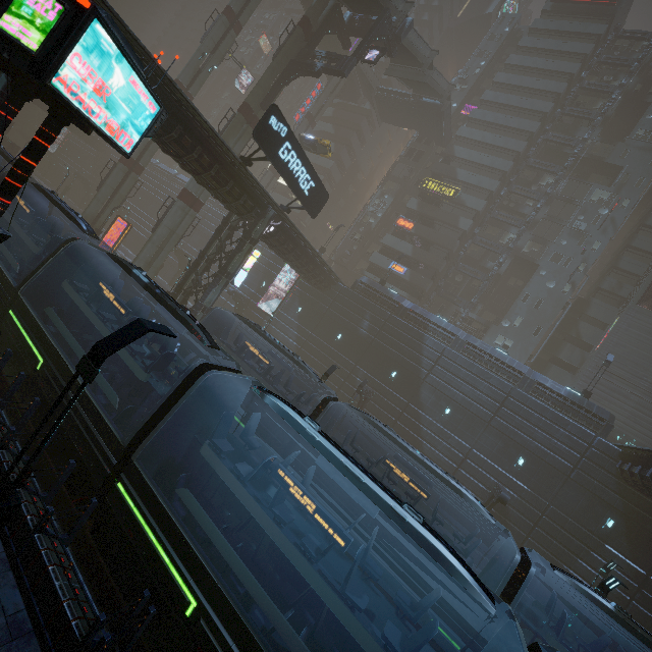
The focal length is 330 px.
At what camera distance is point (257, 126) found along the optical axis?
16.1 m

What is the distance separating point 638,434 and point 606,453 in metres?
12.8

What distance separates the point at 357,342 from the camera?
1268 inches

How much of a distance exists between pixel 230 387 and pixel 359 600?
5529 millimetres

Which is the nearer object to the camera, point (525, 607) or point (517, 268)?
point (525, 607)

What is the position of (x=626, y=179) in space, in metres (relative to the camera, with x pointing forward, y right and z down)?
(38.50, 35.43, -17.26)

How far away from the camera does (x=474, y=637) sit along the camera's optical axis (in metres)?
10.6

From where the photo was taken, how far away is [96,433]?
8312 millimetres

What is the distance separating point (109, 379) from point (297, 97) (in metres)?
84.0

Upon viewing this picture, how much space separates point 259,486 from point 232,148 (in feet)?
96.8

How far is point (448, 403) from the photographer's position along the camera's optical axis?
27781 mm

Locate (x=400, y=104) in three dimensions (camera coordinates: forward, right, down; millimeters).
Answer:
(44688, 10264, -30374)

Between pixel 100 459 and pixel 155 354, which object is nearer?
pixel 100 459

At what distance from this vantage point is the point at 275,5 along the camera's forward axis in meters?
76.2

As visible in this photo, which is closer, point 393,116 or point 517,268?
point 517,268

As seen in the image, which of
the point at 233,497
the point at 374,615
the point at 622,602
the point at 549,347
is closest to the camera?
the point at 374,615

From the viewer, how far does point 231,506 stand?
9.21 meters

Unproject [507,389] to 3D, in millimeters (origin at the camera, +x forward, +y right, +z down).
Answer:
(26266, 14651, 5130)

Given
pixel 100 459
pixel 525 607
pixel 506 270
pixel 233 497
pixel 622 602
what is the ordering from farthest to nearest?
pixel 506 270 > pixel 622 602 > pixel 525 607 > pixel 233 497 > pixel 100 459

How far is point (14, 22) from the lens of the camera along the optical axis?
5.18 meters

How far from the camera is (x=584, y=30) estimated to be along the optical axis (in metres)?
41.9

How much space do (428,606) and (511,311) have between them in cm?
3940

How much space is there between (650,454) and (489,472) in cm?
960
